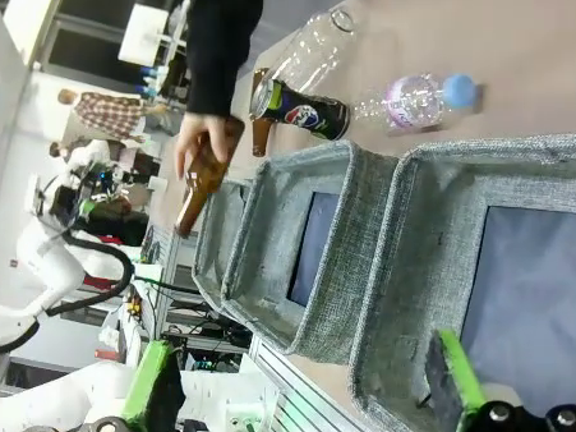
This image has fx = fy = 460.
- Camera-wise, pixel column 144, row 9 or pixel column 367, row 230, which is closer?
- pixel column 367, row 230
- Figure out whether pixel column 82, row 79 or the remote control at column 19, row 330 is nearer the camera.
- remote control not visible
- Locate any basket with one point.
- column 415, row 193
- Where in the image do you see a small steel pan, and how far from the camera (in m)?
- small steel pan not visible
